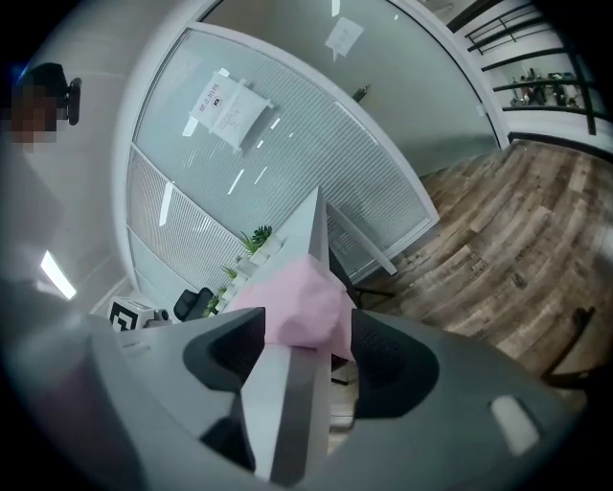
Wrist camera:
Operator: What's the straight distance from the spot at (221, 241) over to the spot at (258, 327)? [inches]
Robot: I'd say 46.9 inches.
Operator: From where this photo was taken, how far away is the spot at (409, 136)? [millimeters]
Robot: About 937 millimeters from the camera.
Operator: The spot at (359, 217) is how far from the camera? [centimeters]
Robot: It's roughly 87.6 centimeters from the lens.
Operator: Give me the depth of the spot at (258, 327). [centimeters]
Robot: 8.1 centimeters or so.
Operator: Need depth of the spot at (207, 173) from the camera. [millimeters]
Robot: Somewhere near 815 millimeters.
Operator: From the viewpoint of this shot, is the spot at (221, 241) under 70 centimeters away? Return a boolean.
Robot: false
